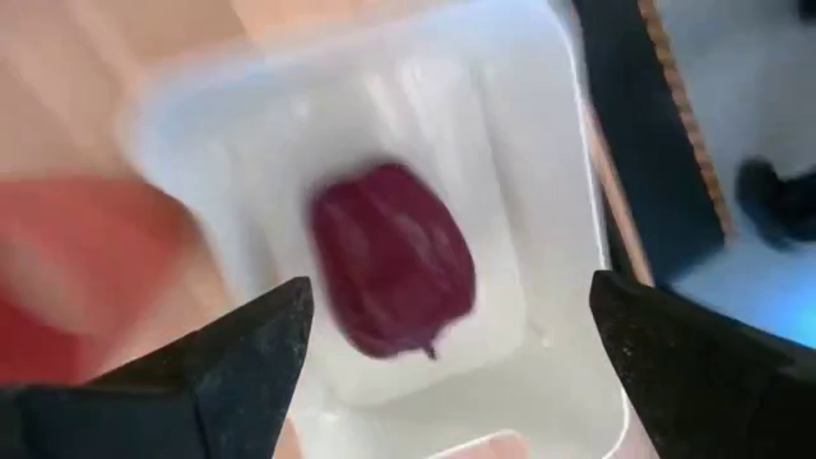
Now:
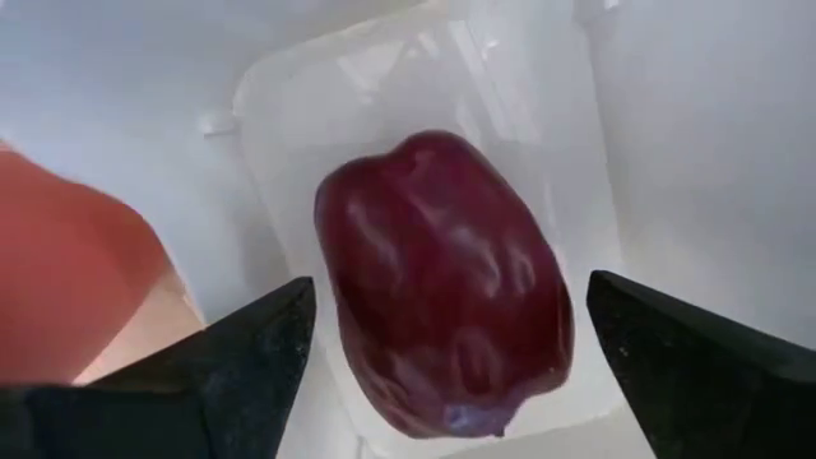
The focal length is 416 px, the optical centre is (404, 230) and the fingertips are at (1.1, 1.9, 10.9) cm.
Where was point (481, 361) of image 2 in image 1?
[420, 300]
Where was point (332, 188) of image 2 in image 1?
[326, 196]
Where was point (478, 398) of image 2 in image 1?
[418, 322]
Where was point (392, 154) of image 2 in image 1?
[363, 176]
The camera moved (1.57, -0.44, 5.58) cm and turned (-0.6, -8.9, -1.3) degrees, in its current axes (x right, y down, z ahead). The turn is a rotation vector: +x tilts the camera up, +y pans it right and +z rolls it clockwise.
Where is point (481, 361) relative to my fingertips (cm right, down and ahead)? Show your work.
Same point in image 1: (420, 300)
Lens distortion: small
Corrected for the turn = (420, 300) rotated by (0.6, 8.9, 1.3) degrees = (484, 298)
Shift in y = 298 - 361 = -63 px
Pixels from centre = 298 - 230 = 68 px
Depth = (focal length × move down - pixels from centre × move ahead) / shift = (416 × (-0.44) - 68 × 5.58) / (-63) = (-183.04 - 379.44) / (-63) = -562.48 / (-63) = 8.9 cm
Right of the camera = (x - centre x) × depth / focal length = (481 - 404) × 8.9 / 416 = 1.6 cm
Down from the camera = (y - centre y) × depth / focal length = (361 - 230) × 8.9 / 416 = 2.8 cm
Offset = (right, down, depth) - fingertips = (1.6, 2.8, 8.9) - (1.1, 1.9, 10.9) = (0.5, 0.9, -2.0) cm
Between the fingers? yes
